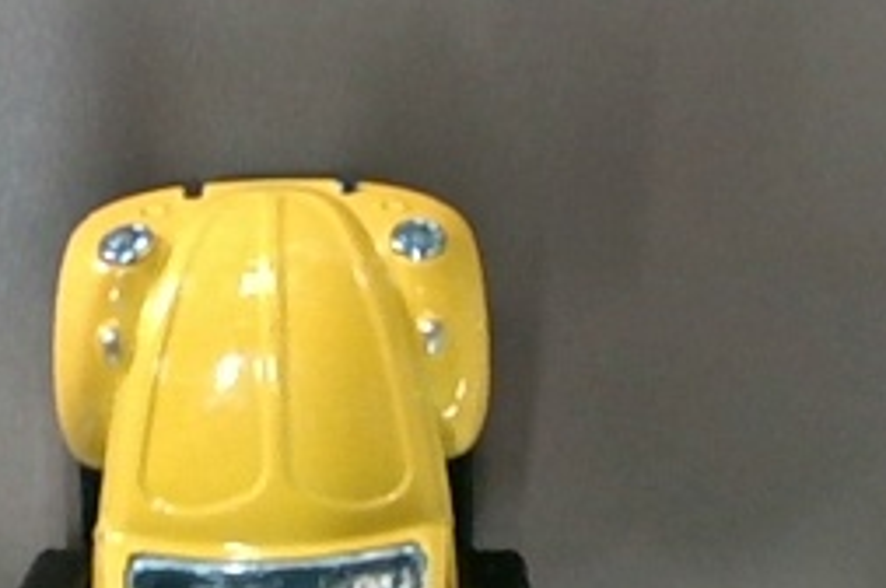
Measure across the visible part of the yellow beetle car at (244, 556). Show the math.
True size ~ 3.5 cm
Edge pixels: (96, 556), (453, 556)
Size in pixels = 453 - 96 = 357 px
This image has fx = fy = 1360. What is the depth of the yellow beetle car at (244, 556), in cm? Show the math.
Depth = focal length * true size / size in pixels = 1360 * 3.5 / 357 = 13.3 cm
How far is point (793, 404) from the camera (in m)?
0.171
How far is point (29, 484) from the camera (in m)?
0.161
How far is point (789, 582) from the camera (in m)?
0.173
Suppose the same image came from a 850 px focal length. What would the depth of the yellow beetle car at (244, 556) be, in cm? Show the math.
Depth = focal length * true size / size in pixels = 850 * 3.5 / 357 = 8.3 cm
